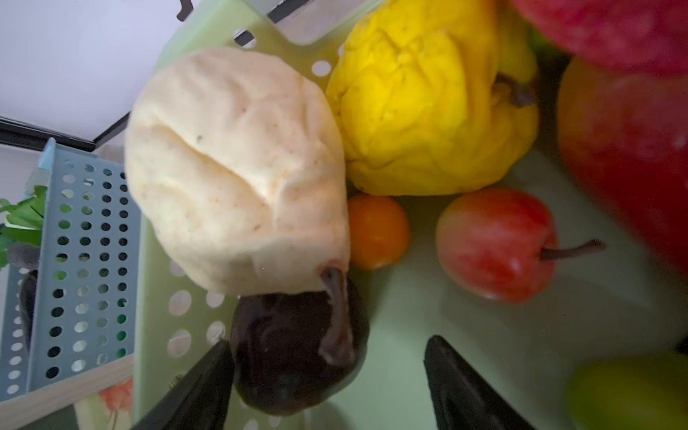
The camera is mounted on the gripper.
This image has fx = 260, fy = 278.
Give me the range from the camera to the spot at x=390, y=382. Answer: 12 cm.
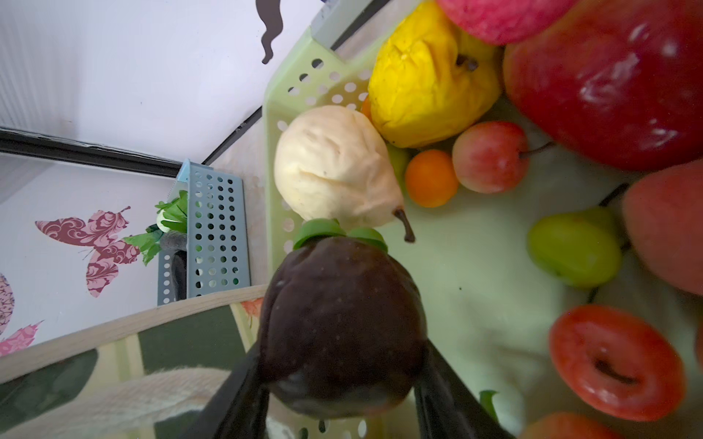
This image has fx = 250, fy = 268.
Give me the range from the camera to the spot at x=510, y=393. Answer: 13 cm.
